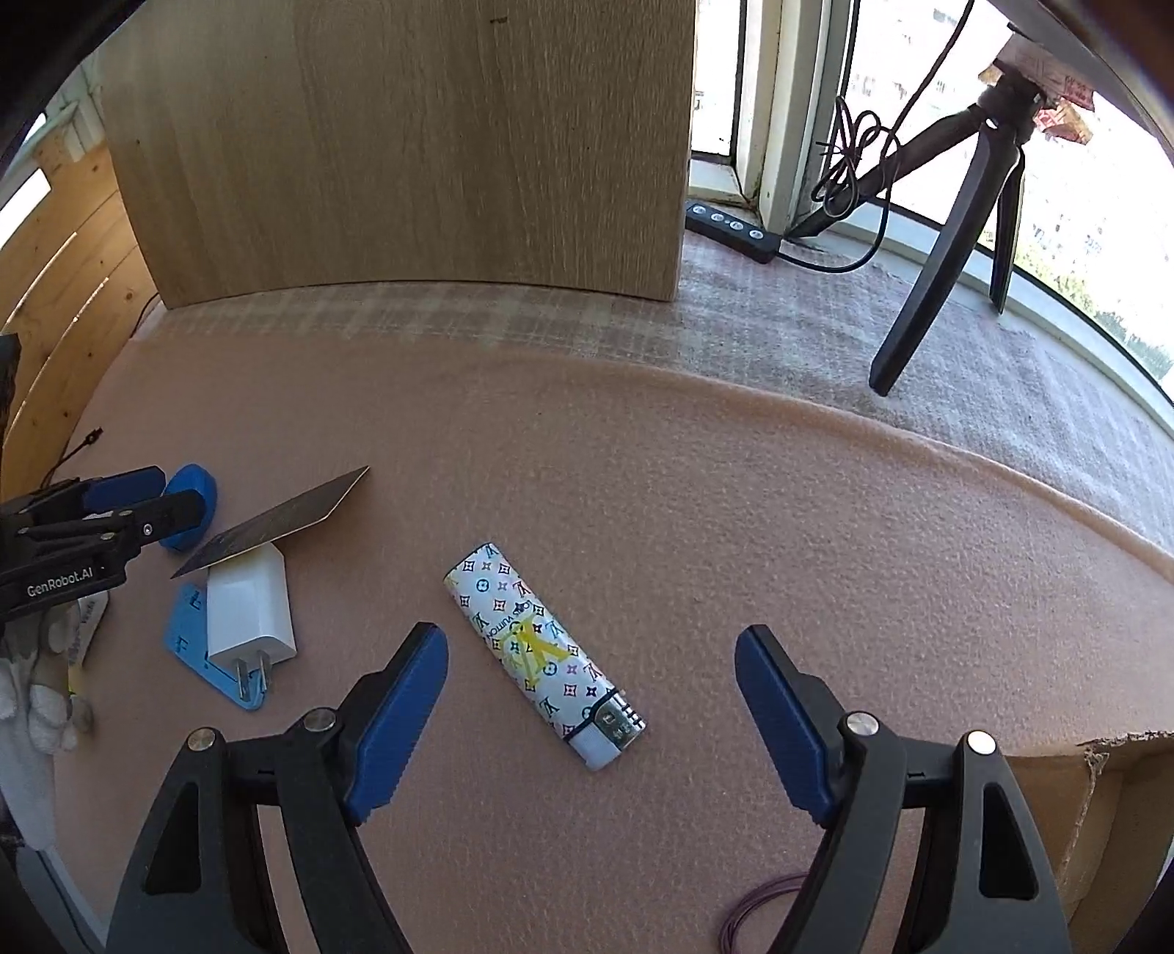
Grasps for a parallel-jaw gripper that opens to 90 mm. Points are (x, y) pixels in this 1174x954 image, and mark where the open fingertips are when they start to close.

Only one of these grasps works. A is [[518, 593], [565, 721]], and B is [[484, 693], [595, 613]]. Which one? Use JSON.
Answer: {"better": "B", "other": "too_narrow"}

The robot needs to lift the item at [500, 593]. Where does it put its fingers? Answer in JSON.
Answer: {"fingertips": [[487, 698], [594, 611]]}

